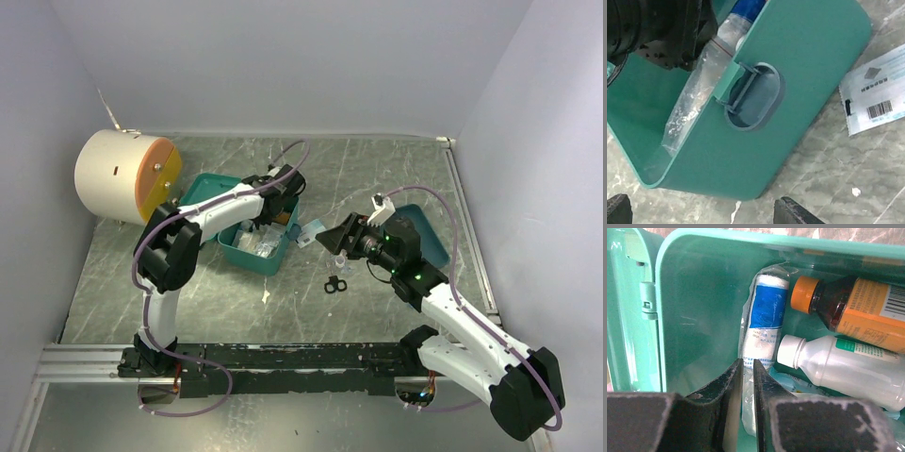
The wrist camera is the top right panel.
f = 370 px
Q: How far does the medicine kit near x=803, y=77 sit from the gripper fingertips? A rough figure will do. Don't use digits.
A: One hundred seventy-eight millimetres
